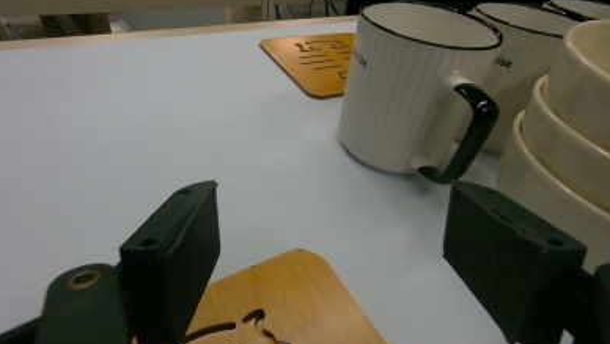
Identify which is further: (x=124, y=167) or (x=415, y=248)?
(x=124, y=167)

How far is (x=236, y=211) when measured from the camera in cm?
20.6

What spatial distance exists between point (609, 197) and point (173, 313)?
170 millimetres

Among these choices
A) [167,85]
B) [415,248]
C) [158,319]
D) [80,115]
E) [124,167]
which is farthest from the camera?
[167,85]

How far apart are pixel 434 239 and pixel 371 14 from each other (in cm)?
15.5

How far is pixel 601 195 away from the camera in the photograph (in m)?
0.14

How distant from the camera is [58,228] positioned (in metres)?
0.18

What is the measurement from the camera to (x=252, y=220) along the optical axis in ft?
0.66

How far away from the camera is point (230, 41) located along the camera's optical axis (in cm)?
40.0

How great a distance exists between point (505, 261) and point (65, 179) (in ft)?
0.78

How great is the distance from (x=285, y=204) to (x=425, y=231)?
88mm

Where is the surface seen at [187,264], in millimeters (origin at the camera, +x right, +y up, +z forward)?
(-26, -21, 76)

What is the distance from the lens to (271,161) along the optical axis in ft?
0.80

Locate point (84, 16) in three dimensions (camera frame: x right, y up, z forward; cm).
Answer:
(-107.4, 75.6, 164.3)

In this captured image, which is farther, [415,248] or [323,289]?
[415,248]

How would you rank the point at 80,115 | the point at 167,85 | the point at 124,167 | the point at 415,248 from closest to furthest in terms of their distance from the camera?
the point at 415,248 → the point at 124,167 → the point at 80,115 → the point at 167,85

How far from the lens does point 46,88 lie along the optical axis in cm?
28.3

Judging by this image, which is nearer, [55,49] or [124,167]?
[124,167]

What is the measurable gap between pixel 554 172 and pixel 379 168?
10.6 cm

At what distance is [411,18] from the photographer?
25.1 centimetres

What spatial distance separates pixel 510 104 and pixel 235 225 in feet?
0.71

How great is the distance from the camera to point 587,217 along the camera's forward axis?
0.479 ft

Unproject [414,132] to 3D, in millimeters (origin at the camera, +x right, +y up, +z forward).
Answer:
(69, 25, 217)
